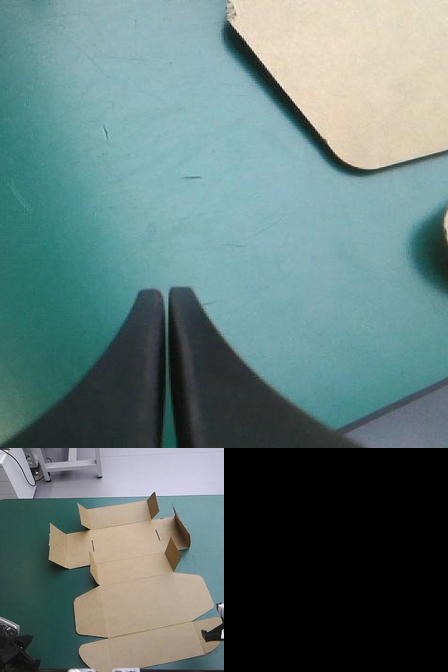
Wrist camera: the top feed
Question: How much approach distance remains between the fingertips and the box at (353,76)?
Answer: 15.8 centimetres

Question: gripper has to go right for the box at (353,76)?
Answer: yes

